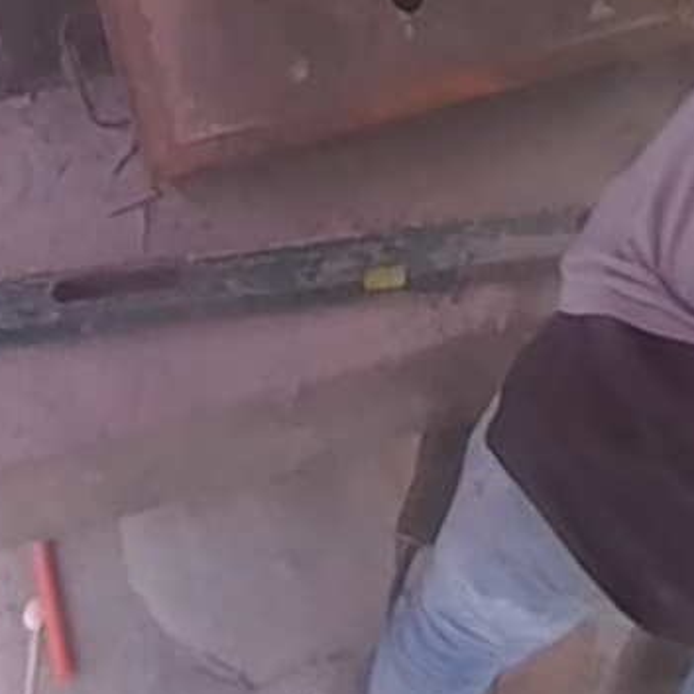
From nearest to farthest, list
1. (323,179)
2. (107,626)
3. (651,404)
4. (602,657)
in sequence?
(651,404) < (323,179) < (602,657) < (107,626)

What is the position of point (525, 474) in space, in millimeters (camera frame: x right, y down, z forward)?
(103, 73, 704)

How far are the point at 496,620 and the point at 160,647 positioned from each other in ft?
2.665

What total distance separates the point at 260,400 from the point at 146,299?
0.130m

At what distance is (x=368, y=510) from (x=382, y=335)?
0.699 metres

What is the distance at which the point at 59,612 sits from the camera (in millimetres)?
1719

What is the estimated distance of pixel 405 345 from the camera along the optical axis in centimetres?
100.7

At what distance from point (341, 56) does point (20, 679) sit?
1.053m

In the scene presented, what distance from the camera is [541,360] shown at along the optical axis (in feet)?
2.295

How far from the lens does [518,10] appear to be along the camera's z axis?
1036mm

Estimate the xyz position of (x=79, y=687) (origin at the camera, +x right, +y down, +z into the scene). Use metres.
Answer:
(-0.358, 0.455, 1.662)

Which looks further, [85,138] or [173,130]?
[85,138]

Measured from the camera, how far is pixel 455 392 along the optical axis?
1046mm

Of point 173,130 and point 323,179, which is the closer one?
point 173,130

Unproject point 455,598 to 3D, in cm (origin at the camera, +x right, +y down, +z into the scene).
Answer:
(9.1, 21.0, 103.0)

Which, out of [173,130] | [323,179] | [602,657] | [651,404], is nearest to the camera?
[651,404]

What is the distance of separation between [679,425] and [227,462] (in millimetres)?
525

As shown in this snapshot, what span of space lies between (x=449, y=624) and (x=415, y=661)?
0.216 ft

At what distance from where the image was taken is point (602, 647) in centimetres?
142.9

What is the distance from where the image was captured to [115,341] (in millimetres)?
1013

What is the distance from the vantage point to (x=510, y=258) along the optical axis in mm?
1021

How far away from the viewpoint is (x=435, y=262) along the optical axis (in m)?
1.029
